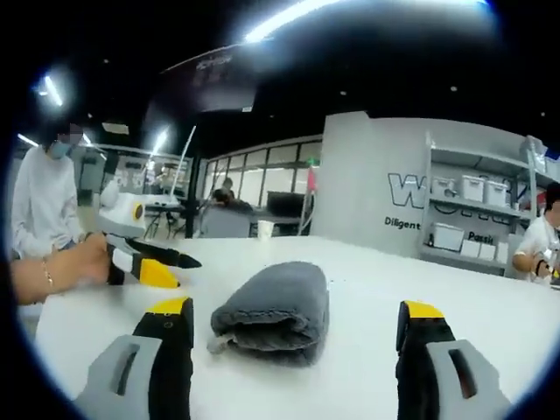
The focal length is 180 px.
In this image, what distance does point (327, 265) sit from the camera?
22.07 inches

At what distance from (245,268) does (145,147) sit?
17.504 feet

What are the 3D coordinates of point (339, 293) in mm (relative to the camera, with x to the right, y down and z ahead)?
(103, 159, 359)

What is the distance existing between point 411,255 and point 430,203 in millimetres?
744

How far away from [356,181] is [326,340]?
8.808 ft

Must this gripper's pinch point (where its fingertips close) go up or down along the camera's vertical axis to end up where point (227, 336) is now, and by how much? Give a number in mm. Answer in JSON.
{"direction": "down", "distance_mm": 67}

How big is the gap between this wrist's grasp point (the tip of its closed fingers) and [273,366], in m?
0.11

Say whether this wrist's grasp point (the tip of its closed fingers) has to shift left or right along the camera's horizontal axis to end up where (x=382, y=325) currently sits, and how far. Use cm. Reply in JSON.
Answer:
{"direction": "right", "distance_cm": 13.8}

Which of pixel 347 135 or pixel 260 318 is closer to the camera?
pixel 260 318

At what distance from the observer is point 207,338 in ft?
0.56

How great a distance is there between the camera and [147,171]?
13.002 feet

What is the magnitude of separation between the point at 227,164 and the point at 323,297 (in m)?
6.44

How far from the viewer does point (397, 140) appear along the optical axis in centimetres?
226.0

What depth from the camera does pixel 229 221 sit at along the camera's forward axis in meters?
2.40

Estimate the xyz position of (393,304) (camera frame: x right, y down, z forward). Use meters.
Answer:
(0.214, 0.179, 0.311)

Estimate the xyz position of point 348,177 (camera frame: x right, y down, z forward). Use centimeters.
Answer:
(89.2, -62.3, 267.1)

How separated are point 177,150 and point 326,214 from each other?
4444 millimetres

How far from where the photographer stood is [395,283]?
0.43 metres

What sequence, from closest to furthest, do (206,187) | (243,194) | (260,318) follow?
(260,318) → (243,194) → (206,187)

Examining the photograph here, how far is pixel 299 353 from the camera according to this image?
0.575 feet

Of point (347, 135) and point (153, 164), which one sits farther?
point (153, 164)

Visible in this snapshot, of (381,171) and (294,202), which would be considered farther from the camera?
(294,202)

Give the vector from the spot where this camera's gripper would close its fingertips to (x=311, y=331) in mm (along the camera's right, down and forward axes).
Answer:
(7, 44, 12)

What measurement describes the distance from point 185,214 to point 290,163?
378.5 cm

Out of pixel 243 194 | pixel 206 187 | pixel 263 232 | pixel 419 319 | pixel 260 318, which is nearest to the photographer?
pixel 419 319

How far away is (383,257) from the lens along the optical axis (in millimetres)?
747

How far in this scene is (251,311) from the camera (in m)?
0.15
